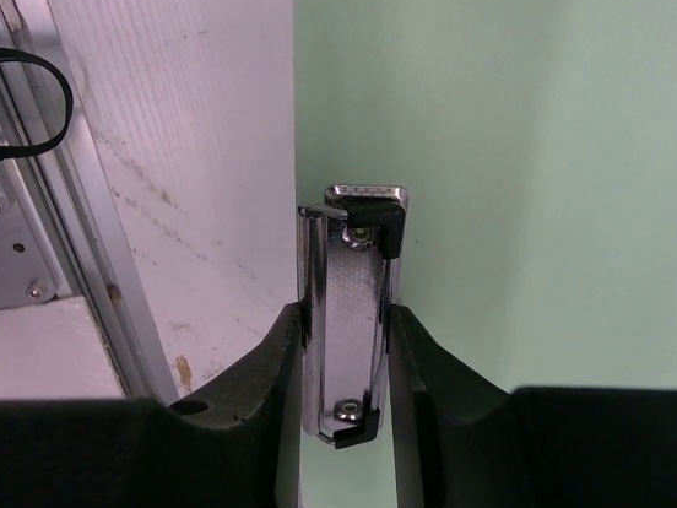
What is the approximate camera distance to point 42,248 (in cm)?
29.7

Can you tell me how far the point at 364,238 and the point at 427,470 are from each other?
8.4 cm

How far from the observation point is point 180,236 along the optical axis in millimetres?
318

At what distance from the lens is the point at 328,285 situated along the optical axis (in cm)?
14.8

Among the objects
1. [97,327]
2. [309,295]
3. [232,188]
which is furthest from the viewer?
[97,327]

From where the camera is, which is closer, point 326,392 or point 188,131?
point 326,392

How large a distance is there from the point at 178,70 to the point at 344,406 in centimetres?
20.5

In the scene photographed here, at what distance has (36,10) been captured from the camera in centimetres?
24.7

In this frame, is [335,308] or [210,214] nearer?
[335,308]

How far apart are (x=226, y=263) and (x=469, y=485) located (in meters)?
0.296

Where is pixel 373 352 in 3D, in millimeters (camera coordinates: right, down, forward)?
(12, 33, 162)

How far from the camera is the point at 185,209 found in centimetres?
30.9

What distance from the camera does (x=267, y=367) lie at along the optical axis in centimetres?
9.5

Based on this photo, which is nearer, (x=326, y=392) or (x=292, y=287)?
(x=326, y=392)

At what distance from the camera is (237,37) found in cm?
26.4

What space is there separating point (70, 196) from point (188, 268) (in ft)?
0.279

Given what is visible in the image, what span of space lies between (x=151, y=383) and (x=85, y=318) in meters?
0.085

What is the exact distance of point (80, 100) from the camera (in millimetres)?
267

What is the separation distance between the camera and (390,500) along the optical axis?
20.4 cm

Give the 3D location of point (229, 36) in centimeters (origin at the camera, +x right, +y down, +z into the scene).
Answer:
(-6.0, -12.0, 26.2)

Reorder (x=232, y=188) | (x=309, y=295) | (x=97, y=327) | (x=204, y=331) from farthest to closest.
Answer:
(x=204, y=331) → (x=97, y=327) → (x=232, y=188) → (x=309, y=295)

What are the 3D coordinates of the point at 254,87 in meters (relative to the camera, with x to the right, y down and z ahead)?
(-0.049, -0.097, 0.279)

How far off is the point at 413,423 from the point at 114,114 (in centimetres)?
26.3
